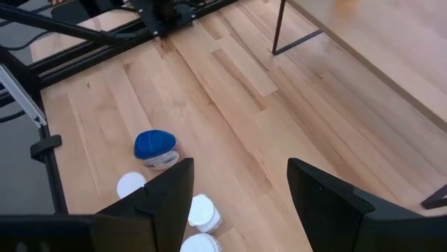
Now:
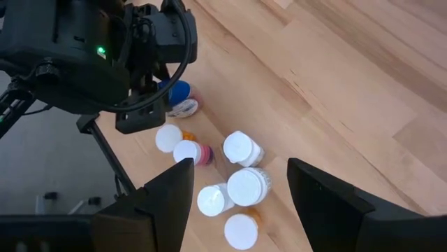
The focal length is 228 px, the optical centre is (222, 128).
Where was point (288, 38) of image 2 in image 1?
[263, 122]
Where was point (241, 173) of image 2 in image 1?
[197, 238]
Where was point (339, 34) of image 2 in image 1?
[303, 130]
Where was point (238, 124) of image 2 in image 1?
[202, 187]
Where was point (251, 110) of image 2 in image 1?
[217, 176]
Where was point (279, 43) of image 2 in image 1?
[254, 123]
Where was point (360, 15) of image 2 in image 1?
[321, 120]
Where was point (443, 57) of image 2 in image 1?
[377, 169]
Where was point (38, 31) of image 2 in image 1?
moved
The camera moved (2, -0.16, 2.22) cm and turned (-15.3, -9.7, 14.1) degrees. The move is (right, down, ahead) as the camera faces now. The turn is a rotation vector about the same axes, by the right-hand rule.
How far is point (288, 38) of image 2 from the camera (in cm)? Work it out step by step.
Same point in image 1: (263, 122)
Lens distortion: small
With the camera's turn undone = (263, 122) rotated by (15.3, 9.7, -14.1) degrees = (297, 42)
Shift in x = 297 - 288 = 9 px, too small to triangulate
Depth ~ 39.6 cm
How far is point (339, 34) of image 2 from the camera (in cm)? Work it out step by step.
Same point in image 1: (303, 130)
Lens distortion: small
With the camera's turn undone = (303, 130) rotated by (15.3, 9.7, -14.1) degrees = (345, 38)
Shift in x = 345 - 339 = 6 px, too small to triangulate
Depth ~ 37.1 cm
